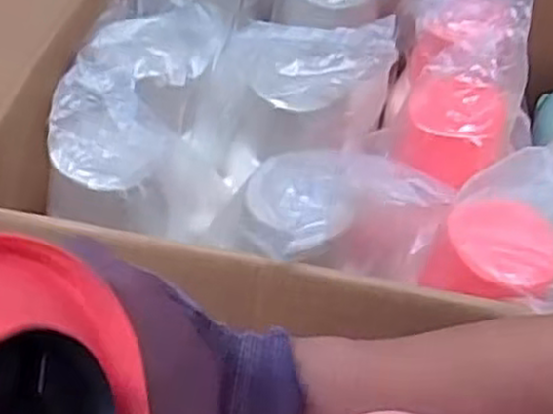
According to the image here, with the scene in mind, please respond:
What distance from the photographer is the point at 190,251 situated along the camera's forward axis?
0.581m

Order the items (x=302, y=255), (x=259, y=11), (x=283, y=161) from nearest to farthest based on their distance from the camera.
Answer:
(x=302, y=255) < (x=283, y=161) < (x=259, y=11)

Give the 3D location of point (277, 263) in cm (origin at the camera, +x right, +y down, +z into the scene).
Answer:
(0.1, 4.3, 56.7)

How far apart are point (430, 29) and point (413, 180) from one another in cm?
24.3

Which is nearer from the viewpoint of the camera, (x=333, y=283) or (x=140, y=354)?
(x=140, y=354)

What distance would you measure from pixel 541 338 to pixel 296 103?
400 millimetres

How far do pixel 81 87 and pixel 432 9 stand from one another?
386 millimetres

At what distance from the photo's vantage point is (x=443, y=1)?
827mm

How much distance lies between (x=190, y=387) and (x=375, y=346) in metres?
0.098

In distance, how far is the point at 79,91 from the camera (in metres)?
0.658

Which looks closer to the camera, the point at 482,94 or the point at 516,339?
the point at 516,339

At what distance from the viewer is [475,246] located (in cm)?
59.9

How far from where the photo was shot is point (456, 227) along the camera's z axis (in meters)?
0.622

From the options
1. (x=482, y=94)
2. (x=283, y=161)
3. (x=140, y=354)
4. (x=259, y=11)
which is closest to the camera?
(x=140, y=354)

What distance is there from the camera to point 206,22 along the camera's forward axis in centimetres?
77.6

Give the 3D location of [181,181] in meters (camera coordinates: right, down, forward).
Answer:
(-0.086, -0.021, 0.699)

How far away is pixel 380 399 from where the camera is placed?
0.358 m

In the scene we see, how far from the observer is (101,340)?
1.109ft

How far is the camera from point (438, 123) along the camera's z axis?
0.726 m

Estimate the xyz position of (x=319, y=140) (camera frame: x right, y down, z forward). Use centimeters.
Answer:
(4.1, -6.2, 74.7)

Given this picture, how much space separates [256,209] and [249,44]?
0.756ft

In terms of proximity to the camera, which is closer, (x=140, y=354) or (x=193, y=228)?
(x=140, y=354)

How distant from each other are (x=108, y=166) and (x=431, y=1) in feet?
1.323
